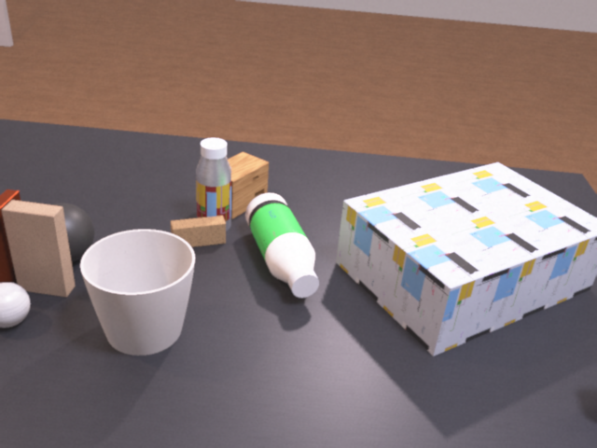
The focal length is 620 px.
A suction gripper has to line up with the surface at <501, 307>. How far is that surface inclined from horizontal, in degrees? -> 90
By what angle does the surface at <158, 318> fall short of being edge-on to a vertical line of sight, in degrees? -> 10
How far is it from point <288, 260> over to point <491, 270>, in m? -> 0.206
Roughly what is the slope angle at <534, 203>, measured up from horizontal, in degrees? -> 0
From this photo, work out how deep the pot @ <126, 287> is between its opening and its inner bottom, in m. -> 0.080
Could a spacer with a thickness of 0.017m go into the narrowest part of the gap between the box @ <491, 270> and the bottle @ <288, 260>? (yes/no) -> Yes.
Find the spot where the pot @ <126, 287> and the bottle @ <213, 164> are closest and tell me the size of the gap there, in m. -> 0.133
